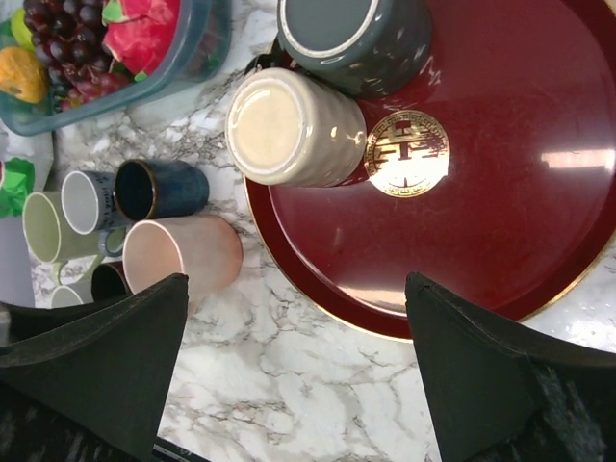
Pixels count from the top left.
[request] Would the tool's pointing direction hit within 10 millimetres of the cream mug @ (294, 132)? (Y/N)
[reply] N
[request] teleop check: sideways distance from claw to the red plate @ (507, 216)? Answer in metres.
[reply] 0.152 metres right, more or less.
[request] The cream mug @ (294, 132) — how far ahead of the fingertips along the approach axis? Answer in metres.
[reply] 0.139 metres or so.
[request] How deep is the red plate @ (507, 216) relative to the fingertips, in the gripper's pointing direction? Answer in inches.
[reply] Around 4.2 inches to go.
